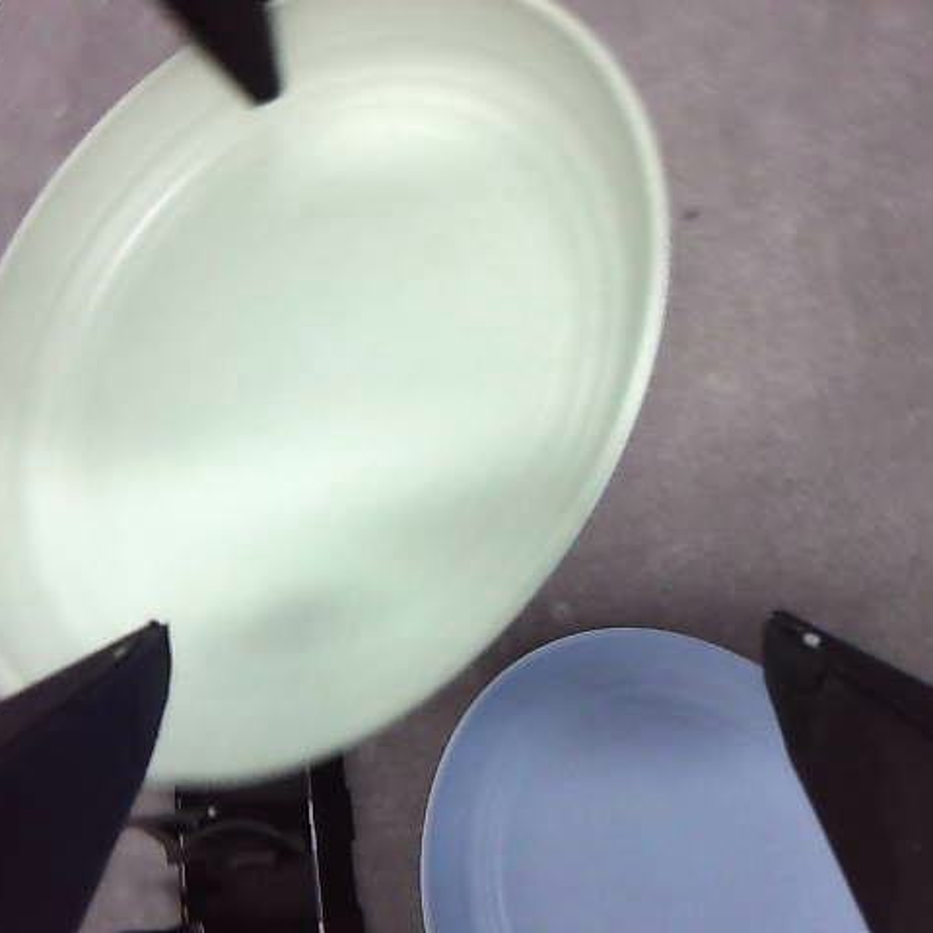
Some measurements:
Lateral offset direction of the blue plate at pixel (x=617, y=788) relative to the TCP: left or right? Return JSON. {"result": "right"}
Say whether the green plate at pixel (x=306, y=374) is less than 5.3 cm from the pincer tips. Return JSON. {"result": false}
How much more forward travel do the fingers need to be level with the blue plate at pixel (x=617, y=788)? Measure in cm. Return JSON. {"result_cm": 16.9}
